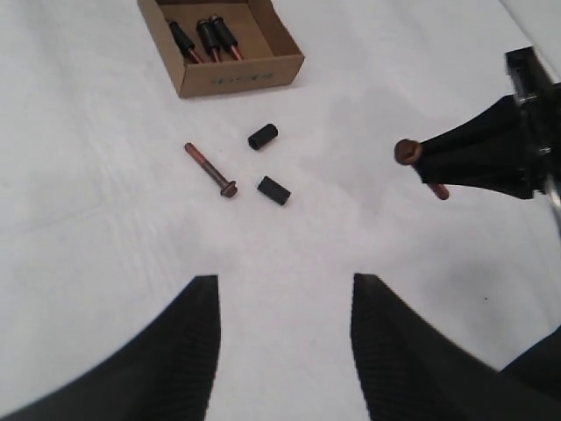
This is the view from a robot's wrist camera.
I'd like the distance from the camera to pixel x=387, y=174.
551 mm
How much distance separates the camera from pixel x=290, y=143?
520 mm
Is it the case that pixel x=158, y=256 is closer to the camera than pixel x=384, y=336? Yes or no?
no
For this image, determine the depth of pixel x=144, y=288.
387 mm
